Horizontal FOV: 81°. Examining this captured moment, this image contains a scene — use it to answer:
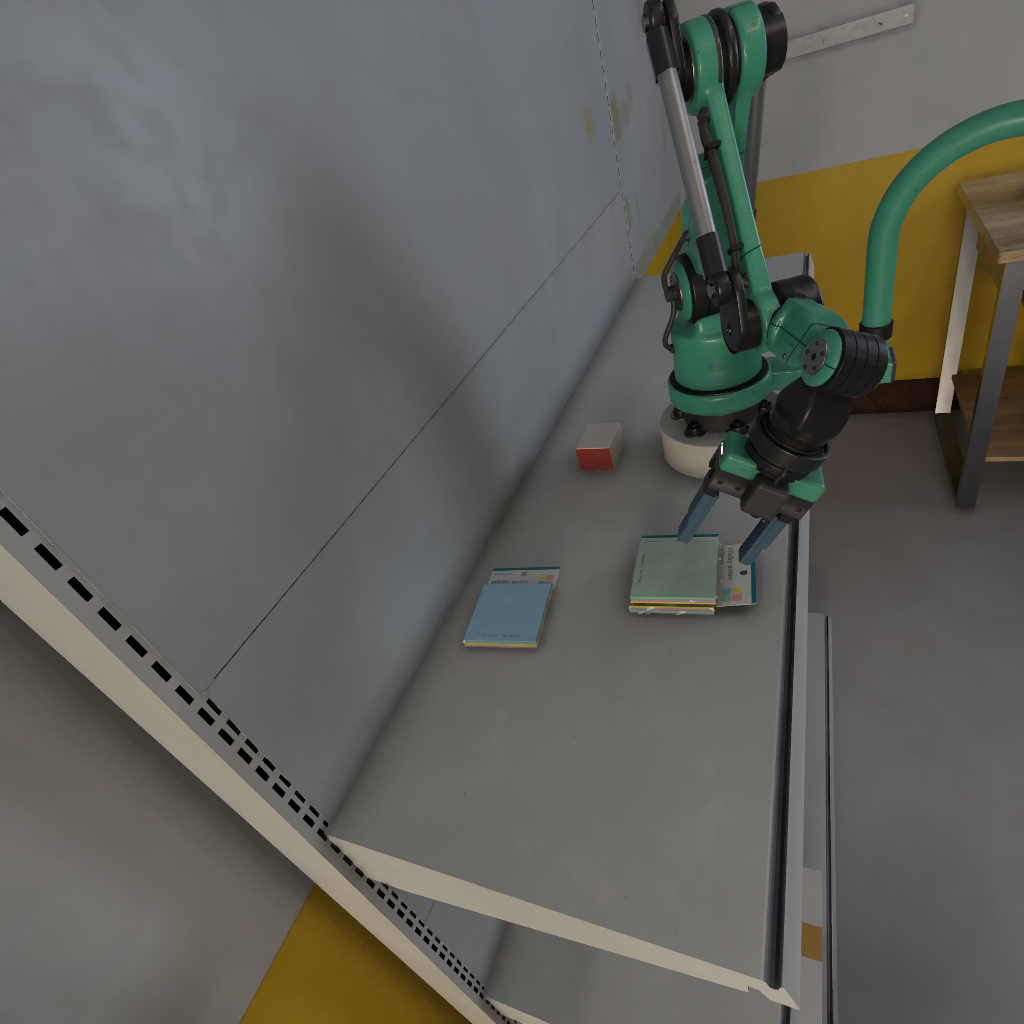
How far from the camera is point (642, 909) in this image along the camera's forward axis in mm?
382

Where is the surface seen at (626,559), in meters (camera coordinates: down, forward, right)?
(0.050, 0.634, 0.121)

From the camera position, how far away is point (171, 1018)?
47.7cm

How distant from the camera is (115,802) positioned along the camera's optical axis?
43.6cm

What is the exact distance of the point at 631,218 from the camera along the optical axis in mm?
1632

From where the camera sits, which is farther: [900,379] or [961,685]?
[900,379]

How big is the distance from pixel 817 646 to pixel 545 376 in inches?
49.08

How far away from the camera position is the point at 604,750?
473 millimetres

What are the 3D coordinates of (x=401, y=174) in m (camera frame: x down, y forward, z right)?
(-0.315, 0.562, -0.103)

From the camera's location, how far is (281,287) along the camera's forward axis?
0.437 meters

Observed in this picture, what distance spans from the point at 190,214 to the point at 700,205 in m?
0.351

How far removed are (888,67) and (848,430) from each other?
1.266 m

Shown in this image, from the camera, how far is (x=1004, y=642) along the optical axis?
1.652 metres

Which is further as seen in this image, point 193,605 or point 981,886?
point 981,886

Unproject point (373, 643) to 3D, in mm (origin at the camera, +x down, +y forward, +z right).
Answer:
(117, 537, -123)

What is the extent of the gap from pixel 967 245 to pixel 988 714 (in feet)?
5.099

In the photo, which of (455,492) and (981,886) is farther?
(981,886)

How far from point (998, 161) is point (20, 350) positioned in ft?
8.742

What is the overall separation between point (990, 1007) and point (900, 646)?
84.0 centimetres

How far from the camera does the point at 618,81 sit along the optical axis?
1.504 meters

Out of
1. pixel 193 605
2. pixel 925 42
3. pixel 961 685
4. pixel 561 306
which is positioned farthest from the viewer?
pixel 925 42

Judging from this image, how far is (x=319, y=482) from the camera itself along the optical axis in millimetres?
474

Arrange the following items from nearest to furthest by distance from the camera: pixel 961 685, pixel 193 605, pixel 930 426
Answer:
pixel 193 605 → pixel 961 685 → pixel 930 426
